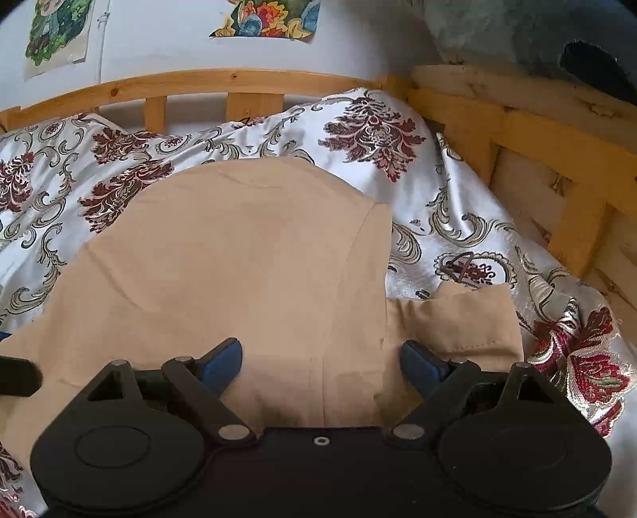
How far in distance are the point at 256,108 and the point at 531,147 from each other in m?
0.527

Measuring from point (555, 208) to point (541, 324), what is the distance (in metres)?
0.195

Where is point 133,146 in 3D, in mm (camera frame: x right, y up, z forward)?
(-390, 266, 477)

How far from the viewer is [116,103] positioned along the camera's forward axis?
47.7 cm

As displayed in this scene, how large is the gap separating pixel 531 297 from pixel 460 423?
173 millimetres

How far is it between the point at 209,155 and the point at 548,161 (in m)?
0.464

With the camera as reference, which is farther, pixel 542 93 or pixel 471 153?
pixel 471 153

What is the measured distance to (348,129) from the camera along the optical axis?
40.2cm

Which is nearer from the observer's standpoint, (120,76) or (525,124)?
(525,124)

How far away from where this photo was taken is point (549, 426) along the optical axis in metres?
0.046

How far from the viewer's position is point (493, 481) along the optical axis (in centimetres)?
3.7

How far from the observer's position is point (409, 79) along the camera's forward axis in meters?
0.546

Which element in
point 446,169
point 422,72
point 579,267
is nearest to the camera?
point 579,267

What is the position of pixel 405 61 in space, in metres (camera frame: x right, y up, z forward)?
(0.199, 0.526, 0.568)

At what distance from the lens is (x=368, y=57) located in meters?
0.562

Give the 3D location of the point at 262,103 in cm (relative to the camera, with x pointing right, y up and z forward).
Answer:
(-13.1, 36.7, 54.7)

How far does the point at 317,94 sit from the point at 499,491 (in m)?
0.671

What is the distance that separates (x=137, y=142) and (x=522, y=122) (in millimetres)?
673

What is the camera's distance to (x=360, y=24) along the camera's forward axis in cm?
50.8

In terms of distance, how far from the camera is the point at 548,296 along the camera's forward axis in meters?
0.177

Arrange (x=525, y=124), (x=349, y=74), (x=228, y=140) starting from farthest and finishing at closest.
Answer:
(x=349, y=74) → (x=228, y=140) → (x=525, y=124)

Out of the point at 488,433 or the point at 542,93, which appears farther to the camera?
the point at 542,93

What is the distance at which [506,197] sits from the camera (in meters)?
0.333
